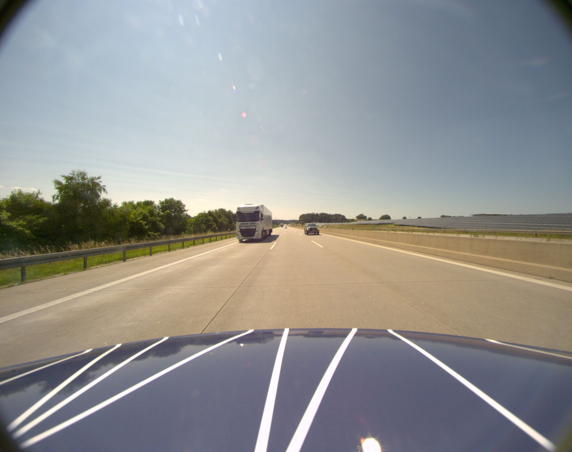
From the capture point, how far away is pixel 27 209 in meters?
23.3

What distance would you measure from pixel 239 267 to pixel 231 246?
892 cm

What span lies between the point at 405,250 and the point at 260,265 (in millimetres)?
8212

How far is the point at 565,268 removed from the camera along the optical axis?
15.7 feet

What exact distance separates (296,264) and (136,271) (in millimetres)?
6577

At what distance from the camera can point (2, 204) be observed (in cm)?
1998

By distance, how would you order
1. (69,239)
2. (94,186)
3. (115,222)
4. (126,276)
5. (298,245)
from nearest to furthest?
(126,276), (298,245), (69,239), (94,186), (115,222)

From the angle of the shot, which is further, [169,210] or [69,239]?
[169,210]

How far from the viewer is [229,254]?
12.3m

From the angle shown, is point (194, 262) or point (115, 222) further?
point (115, 222)

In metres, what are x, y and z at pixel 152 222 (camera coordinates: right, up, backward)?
(-28.74, 1.31, -42.78)

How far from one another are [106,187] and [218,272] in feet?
105

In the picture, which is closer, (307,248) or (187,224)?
(307,248)

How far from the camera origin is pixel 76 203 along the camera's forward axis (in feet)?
84.9

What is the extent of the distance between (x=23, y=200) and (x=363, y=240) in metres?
37.8

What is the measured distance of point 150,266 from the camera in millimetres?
9062

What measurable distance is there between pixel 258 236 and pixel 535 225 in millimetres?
62659

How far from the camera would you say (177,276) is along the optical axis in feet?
23.5

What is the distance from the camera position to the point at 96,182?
27107 millimetres

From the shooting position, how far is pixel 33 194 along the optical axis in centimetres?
2481

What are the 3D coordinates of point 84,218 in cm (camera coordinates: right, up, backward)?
(-2705, 135, -2676)

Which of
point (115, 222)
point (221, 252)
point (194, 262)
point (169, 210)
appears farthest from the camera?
point (169, 210)

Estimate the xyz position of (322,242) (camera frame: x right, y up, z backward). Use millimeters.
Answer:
(3224, -1285, -18431)
